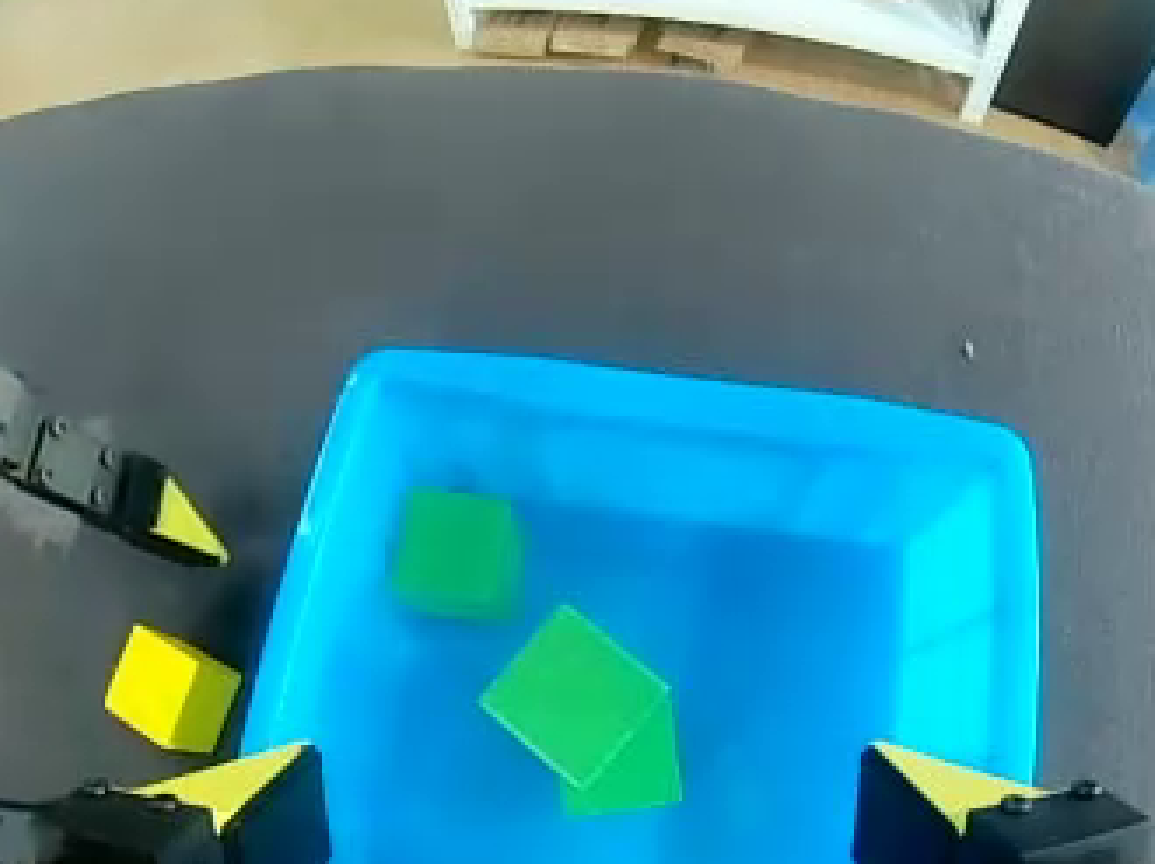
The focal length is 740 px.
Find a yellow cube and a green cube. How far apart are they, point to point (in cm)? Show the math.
Yellow cube: pixel (169, 687), depth ≈ 18.9 cm
Green cube: pixel (460, 564), depth ≈ 20.6 cm
Gap in the image plane ≈ 9.9 cm
Depth gap = 20.6 − 18.9 = 1.7 cm
Straight-line distance = √(gap in the image plane² + depth gap²) = √(9.9² + 1.7²) = 10.0 cm
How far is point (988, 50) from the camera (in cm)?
109.3
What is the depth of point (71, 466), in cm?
16.8
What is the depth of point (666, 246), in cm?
27.0
